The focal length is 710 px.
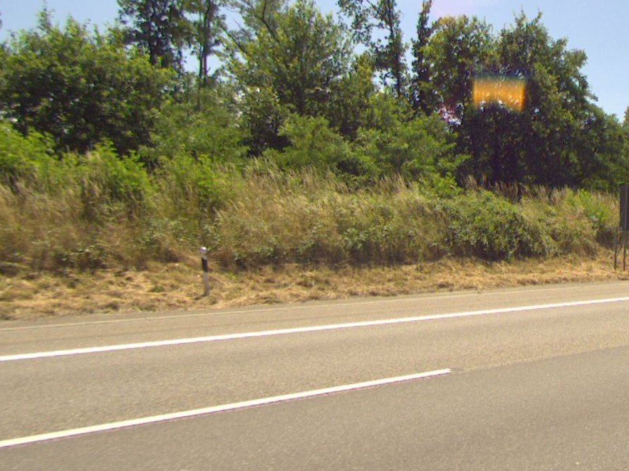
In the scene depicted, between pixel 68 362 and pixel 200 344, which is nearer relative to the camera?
pixel 68 362

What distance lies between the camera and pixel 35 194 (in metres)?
15.8

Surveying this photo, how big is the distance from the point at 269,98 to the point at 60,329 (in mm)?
22412

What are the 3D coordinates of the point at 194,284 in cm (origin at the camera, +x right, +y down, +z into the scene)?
(-237, 97, 1516)

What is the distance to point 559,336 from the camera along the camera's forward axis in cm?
943

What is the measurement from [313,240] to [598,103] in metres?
26.6

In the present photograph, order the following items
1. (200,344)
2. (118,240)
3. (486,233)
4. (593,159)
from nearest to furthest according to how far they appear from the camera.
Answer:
(200,344) < (118,240) < (486,233) < (593,159)

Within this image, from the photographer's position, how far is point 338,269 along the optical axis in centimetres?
1763

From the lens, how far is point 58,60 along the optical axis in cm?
2526

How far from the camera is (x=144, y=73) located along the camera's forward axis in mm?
27050

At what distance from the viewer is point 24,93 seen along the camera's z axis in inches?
985

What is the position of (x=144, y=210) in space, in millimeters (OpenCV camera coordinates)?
(-3681, -536, 16678)

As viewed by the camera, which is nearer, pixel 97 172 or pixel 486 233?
pixel 97 172

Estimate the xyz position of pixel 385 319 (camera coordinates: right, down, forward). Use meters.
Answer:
(1.26, 1.41, 12.30)

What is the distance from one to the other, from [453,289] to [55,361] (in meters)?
10.6

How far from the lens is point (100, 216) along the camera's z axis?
1596 centimetres

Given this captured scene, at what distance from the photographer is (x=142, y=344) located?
9.75 m

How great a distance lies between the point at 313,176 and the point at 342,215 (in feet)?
6.96

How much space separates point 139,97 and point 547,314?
19010 mm

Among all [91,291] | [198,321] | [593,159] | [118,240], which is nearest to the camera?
[198,321]

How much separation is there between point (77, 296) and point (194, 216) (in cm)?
415

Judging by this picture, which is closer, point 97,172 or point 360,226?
point 97,172

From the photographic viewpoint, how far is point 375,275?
1758 centimetres
